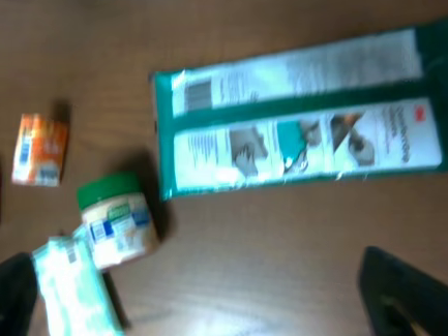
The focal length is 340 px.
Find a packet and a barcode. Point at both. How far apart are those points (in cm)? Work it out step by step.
Packet: pixel (43, 132), depth ≈ 38.1 cm
Barcode: pixel (198, 91), depth ≈ 36.1 cm
Difference in the image plane ≈ 18.0 cm
Depth difference = 38.1 - 36.1 = 2.0 cm
Distance = sqrt(difference in the image plane^2 + depth difference^2) = sqrt(18.0^2 + 2.0^2) = 18.1 cm
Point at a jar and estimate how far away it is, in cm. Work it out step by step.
Pixel: (117, 220)
Edge pixels: (102, 179), (130, 260)
Size in pixels = sqrt((130 - 102)^2 + (260 - 179)^2) = 86 px
Actual size ≈ 8.2 cm
Depth = focal length * actual size / size in pixels = 340 * 8.2 / 86 = 32.4 cm
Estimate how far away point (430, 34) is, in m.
0.308
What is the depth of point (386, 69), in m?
0.309
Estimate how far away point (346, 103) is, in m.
0.311
